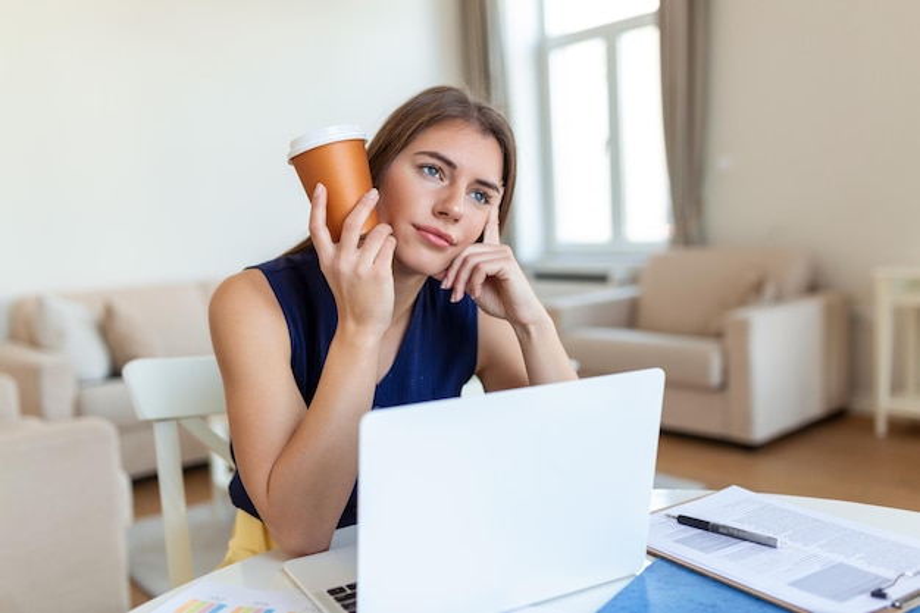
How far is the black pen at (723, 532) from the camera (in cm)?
91.4
